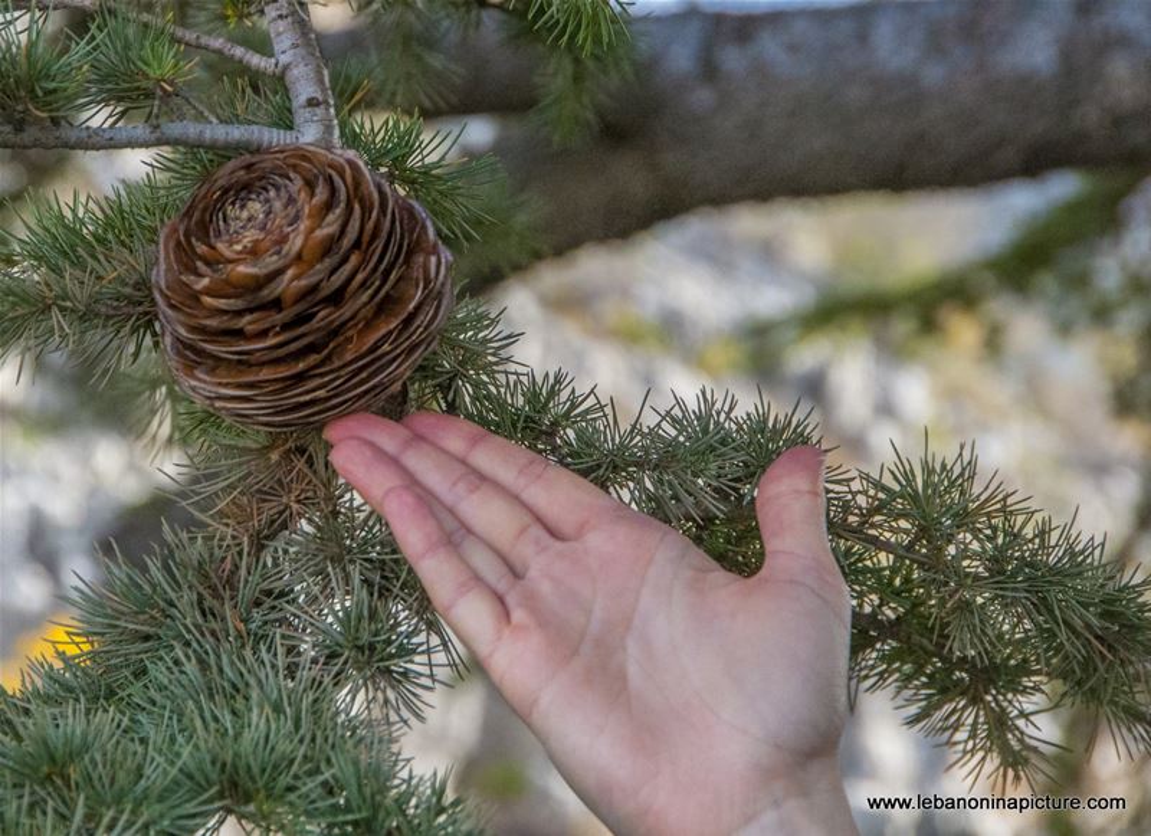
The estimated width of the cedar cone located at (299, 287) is 75mm.
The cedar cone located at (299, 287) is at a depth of 423mm.
